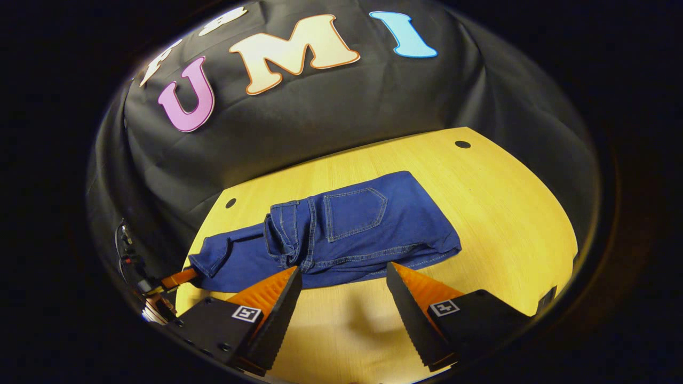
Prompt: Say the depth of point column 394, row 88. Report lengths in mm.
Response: 437

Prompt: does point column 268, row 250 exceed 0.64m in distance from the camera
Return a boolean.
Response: False

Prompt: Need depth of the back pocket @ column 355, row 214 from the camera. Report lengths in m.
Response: 0.328

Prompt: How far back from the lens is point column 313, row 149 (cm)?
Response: 59.0

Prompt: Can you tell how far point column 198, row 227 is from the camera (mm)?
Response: 558

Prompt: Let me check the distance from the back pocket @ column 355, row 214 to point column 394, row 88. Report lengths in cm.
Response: 48.1

